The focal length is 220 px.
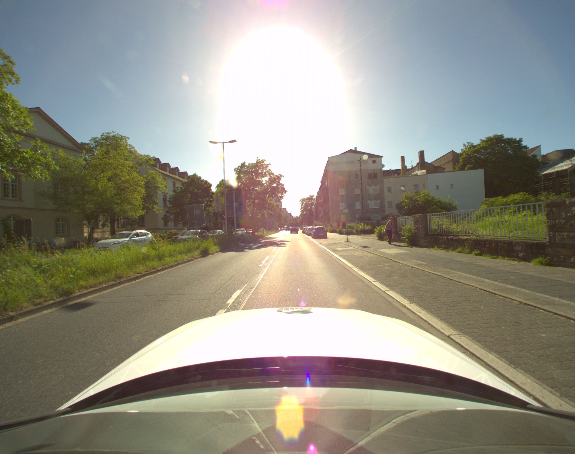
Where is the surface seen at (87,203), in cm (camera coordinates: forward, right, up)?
(2333, -2209, 237)

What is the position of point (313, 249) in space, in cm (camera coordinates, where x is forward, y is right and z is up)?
(1463, 150, -159)

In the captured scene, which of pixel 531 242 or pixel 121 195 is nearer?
pixel 531 242

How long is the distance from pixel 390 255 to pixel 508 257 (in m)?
3.75

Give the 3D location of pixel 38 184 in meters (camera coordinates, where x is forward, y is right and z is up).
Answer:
(23.75, -27.91, 4.50)

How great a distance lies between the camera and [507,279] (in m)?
5.03

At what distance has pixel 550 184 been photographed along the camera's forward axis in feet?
166

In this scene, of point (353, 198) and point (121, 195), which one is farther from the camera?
point (353, 198)

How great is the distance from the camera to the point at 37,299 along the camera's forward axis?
14.1 feet

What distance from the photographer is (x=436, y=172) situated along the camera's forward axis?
51.1 meters

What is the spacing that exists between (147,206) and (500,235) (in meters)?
44.2

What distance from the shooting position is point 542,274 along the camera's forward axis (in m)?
5.28

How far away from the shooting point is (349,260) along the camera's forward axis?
373 inches

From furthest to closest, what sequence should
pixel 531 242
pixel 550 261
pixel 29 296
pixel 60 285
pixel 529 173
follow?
pixel 529 173, pixel 531 242, pixel 550 261, pixel 60 285, pixel 29 296

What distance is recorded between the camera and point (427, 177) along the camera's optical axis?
51.7 m

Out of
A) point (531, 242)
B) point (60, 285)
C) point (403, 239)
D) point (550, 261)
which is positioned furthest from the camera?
point (403, 239)

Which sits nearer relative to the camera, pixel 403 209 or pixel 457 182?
pixel 403 209

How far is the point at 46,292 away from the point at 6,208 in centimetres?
2871

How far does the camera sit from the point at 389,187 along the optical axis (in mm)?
53977

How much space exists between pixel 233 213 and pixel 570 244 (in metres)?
23.4

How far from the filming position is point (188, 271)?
25.6 ft

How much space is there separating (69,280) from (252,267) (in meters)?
4.87

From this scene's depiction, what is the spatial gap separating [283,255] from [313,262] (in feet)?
8.20
